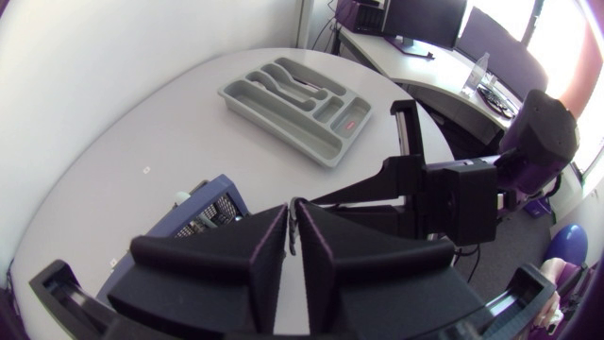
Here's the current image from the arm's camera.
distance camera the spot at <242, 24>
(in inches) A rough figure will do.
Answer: around 31 in
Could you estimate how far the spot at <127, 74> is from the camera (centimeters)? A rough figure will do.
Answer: around 48 cm
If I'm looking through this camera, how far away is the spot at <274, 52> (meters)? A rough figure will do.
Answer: around 0.81 m
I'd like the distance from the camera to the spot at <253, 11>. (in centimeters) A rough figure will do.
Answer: around 81 cm
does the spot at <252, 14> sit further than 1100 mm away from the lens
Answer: no
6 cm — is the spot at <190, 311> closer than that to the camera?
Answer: yes
